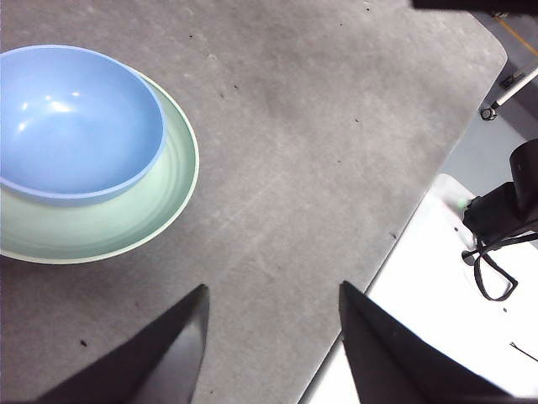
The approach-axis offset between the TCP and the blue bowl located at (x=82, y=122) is 21.6 centimetres.
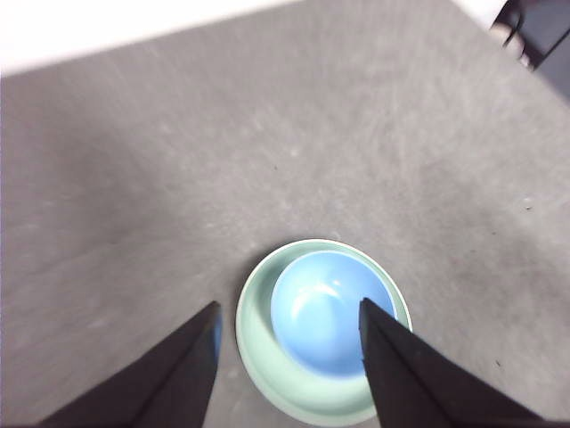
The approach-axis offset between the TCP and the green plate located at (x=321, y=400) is 22.4 centimetres.
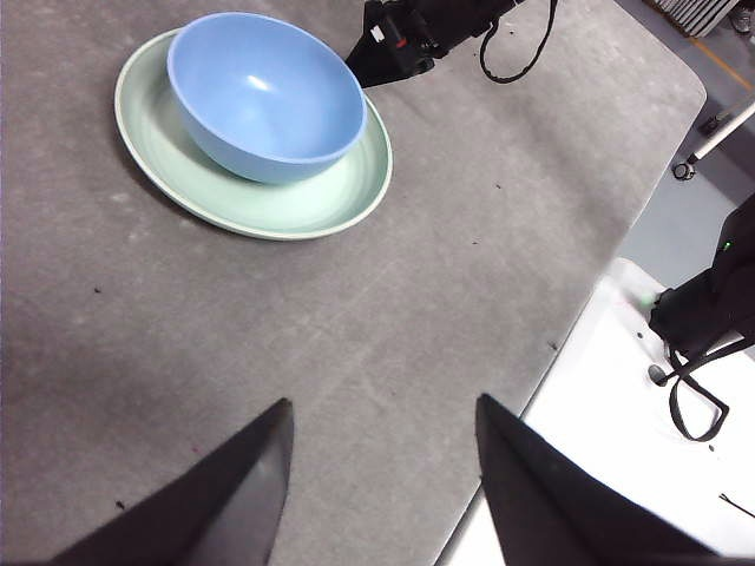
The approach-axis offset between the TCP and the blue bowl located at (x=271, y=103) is 34.9 centimetres.
